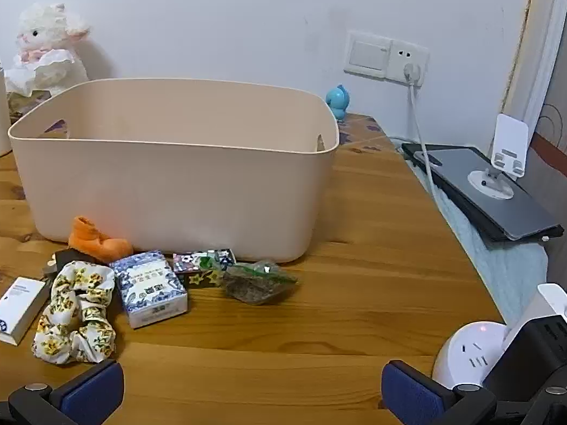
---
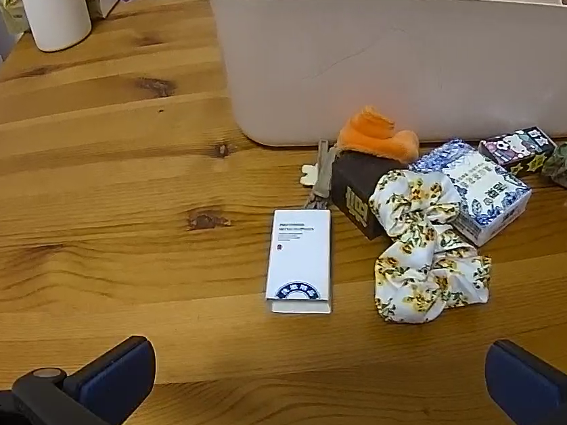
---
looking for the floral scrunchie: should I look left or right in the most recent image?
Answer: right
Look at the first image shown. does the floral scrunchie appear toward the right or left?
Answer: left
